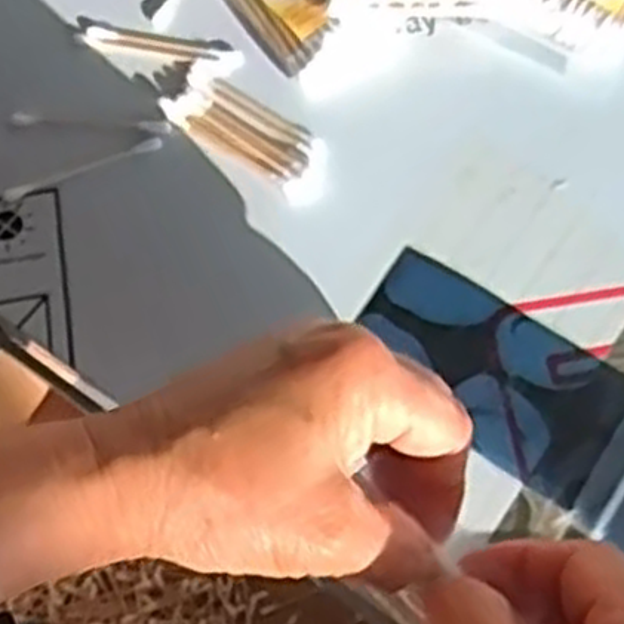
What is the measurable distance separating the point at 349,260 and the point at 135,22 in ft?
0.51

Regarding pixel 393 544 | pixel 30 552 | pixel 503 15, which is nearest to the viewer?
pixel 30 552

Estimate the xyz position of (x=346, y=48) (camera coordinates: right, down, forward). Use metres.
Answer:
(0.015, -0.117, 0.478)

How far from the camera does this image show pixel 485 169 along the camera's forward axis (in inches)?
18.58

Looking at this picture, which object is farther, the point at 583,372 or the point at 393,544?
the point at 583,372

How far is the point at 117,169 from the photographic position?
18.32 inches

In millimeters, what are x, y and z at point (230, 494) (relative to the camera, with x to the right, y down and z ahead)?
(-21, 47, 284)

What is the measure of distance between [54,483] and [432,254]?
224 millimetres

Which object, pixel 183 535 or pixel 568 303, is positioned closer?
pixel 183 535

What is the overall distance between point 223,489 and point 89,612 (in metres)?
0.58

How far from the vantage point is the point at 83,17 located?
0.49 meters

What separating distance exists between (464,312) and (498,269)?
0.94 inches

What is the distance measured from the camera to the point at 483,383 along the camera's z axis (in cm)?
43.6

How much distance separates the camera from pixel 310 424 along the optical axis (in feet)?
0.97

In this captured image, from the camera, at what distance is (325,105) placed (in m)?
0.48

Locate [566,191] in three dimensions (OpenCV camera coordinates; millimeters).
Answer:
(108, -51, 469)

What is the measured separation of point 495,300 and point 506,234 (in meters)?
0.03

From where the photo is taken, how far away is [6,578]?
0.28 metres

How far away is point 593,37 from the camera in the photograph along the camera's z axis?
48.3cm

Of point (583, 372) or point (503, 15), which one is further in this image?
point (503, 15)

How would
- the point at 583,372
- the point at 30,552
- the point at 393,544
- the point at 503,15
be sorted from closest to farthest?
the point at 30,552, the point at 393,544, the point at 583,372, the point at 503,15

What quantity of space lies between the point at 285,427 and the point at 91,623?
579 mm

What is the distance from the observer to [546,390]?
43.7 cm
